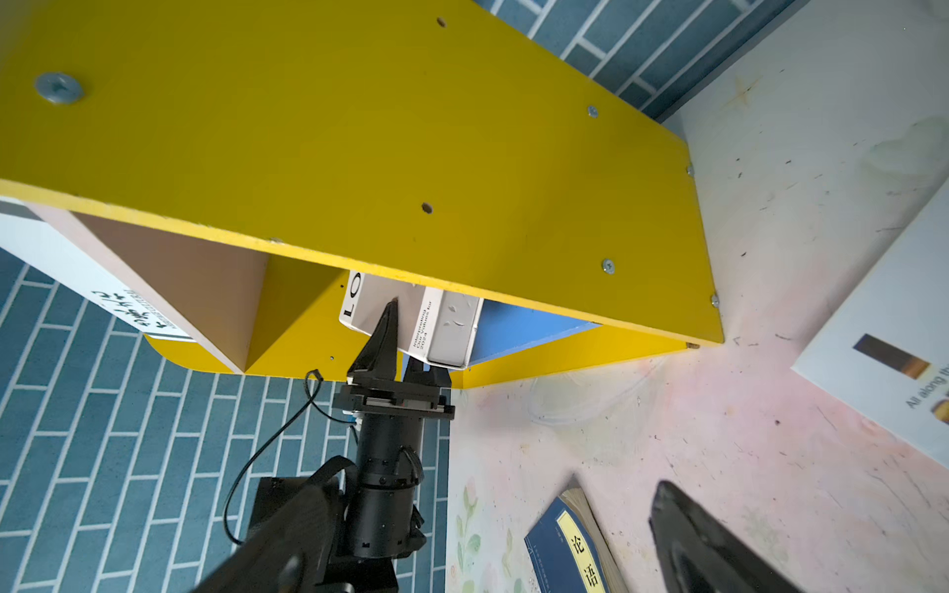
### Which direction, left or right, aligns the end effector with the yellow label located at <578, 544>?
Right

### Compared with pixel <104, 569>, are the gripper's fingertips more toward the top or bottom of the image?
Top

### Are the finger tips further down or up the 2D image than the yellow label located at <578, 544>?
Up

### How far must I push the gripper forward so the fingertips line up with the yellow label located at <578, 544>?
0.161 m

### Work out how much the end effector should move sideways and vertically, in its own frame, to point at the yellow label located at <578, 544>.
Right by 0.109 m / down by 0.299 m

